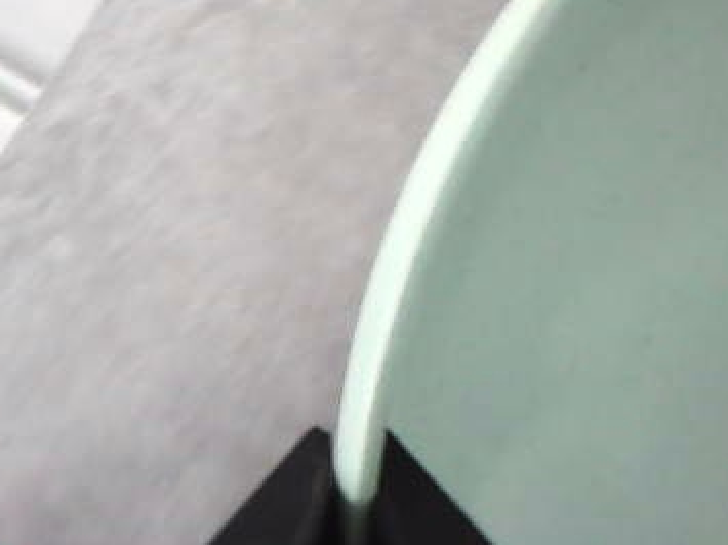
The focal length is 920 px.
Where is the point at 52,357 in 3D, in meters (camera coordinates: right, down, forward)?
(-0.208, 0.057, 0.615)

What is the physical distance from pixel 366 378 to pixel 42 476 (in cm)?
53.5

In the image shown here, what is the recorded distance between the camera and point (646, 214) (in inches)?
5.24

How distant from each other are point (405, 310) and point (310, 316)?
40.6 centimetres

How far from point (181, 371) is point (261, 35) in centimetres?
23.0

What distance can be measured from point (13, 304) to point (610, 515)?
0.590 metres

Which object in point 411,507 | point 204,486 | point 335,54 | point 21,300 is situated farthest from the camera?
point 21,300

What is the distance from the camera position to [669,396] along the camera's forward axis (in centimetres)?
15.1

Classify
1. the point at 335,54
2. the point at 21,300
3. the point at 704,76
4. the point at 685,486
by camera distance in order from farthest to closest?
1. the point at 21,300
2. the point at 335,54
3. the point at 685,486
4. the point at 704,76

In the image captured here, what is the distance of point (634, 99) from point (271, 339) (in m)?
0.399

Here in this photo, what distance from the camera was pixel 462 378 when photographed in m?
0.122

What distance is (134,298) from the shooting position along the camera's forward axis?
0.589m

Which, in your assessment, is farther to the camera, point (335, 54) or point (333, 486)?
point (335, 54)

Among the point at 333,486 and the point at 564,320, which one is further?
the point at 564,320

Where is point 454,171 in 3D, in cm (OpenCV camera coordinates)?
(0.9, -1.0, 9.3)

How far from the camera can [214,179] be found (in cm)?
58.5

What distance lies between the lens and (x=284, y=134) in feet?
1.845

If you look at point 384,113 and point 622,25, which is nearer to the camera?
point 622,25

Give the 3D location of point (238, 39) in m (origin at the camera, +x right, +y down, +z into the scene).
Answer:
(-0.085, -0.159, 0.622)

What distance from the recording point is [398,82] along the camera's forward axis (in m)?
0.521

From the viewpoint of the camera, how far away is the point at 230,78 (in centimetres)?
61.2

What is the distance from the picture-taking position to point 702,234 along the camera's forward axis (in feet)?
0.463

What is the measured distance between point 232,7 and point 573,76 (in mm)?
560
